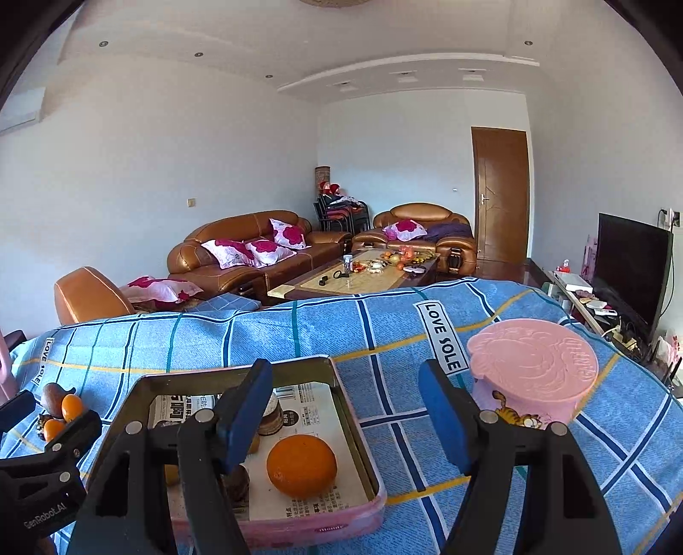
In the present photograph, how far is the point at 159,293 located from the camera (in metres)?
1.154

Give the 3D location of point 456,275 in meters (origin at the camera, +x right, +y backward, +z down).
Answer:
(1.294, -2.818, -0.210)

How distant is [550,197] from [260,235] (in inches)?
144.55

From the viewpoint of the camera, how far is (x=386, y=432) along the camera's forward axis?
0.640 ft

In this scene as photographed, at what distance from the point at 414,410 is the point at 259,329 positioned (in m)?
0.182

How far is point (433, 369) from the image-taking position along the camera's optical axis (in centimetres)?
9.9

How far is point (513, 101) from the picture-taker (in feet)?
8.370

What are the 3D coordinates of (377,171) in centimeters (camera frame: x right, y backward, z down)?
(52.5, -386.1, -195.4)

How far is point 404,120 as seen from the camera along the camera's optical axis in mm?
3400

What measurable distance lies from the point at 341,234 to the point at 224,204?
1.555m

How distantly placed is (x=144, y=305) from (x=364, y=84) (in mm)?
3995

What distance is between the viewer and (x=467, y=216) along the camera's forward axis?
11.634 ft

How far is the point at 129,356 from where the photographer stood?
24.2 cm

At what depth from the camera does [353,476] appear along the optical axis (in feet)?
0.500

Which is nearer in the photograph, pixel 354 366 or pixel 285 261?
pixel 354 366

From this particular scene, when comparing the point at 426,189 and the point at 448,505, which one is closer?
the point at 448,505

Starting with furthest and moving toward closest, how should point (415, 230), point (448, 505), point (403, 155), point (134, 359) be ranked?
point (403, 155), point (415, 230), point (134, 359), point (448, 505)
